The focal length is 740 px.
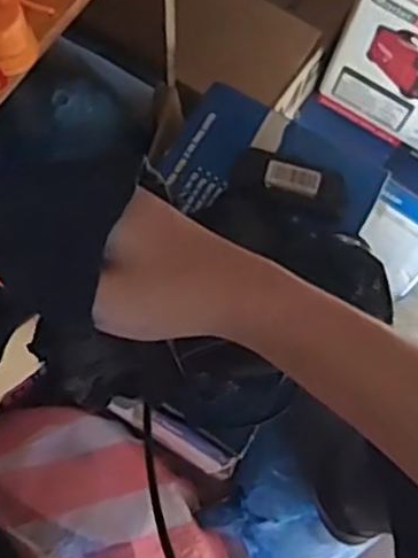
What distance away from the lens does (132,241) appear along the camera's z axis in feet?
1.035

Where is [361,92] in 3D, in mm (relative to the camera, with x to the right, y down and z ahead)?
(180, -224, 883)

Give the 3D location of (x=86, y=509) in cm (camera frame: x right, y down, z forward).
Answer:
(-13.4, 24.8, 81.6)

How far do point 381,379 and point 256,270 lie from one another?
0.080m

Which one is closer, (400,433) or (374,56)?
(400,433)

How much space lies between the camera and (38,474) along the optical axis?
0.833 metres

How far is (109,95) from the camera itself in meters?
0.821

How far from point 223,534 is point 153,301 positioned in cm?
73.6

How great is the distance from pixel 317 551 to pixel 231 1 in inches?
26.58

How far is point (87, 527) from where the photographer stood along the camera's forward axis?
2.658ft

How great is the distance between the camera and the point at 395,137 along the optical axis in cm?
91.6

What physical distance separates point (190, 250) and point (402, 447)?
14.7 centimetres

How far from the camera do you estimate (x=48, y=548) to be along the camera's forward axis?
79.5 cm

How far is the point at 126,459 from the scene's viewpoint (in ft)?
2.835

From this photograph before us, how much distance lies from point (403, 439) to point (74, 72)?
58.1 cm

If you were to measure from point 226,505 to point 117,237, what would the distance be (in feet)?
2.421

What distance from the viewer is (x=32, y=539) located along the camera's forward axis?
79.6cm

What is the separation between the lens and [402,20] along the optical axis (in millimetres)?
741

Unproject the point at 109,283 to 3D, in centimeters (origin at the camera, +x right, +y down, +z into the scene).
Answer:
(-4.2, 0.1, 31.1)
